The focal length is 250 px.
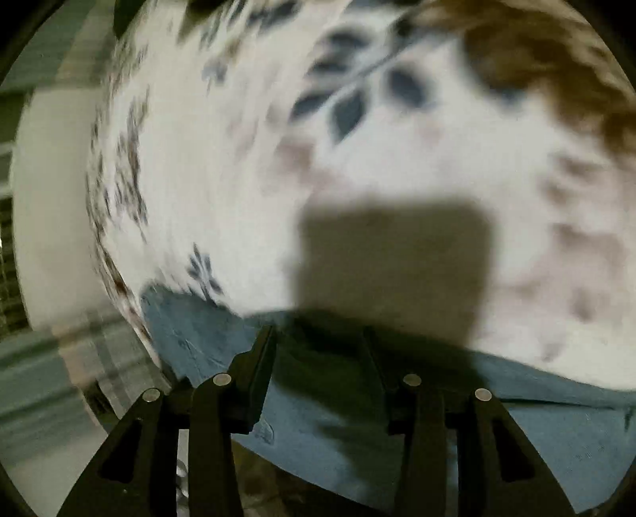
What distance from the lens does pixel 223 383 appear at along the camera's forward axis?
0.237 ft

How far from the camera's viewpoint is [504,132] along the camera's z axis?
5.4cm

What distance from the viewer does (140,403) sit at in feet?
0.189
